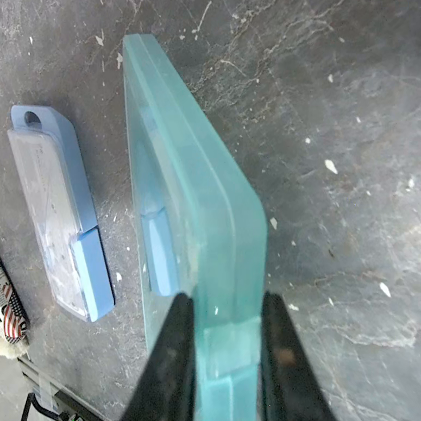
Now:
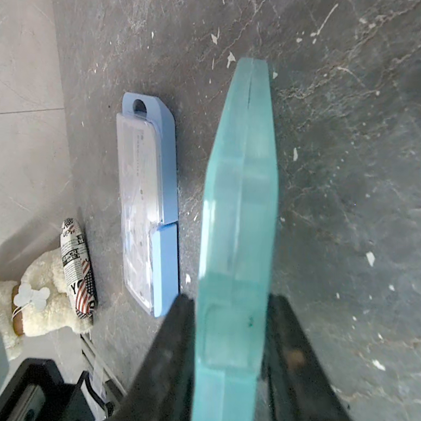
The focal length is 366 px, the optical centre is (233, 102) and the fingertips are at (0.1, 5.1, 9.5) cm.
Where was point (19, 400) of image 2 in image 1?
out of view
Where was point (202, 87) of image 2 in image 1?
[97, 91]
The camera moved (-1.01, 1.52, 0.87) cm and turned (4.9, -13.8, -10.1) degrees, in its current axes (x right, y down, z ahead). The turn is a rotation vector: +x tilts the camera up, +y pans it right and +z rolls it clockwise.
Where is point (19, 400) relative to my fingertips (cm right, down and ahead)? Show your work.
Same point in image 1: out of view, so can't triangulate
Depth ~ 15.7 cm
Right of the camera ~ -9.2 cm
Down from the camera ~ 12.0 cm
Offset = (right, down, depth) - fingertips = (-9.2, 12.0, 15.7) - (0.1, 5.1, 9.5) = (-9.3, 6.9, 6.2) cm
Between the fingers? no
